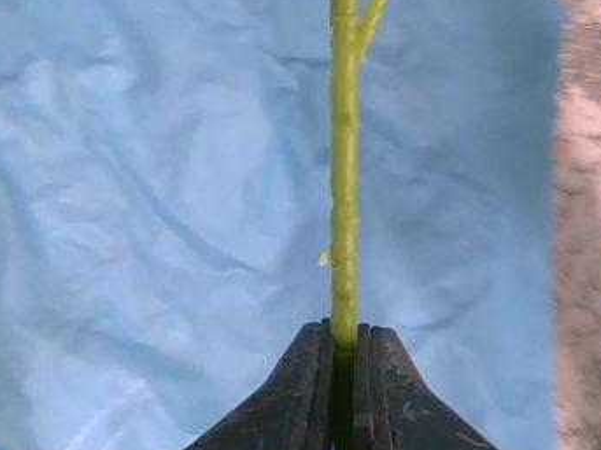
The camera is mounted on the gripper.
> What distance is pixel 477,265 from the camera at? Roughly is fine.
31 cm
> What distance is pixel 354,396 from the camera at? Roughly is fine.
11 cm
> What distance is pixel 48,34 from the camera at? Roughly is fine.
25 cm
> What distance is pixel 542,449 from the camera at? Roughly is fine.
30 cm
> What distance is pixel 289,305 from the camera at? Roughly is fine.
29 cm
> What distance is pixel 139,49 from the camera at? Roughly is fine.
26 cm
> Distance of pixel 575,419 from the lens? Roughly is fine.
39 cm
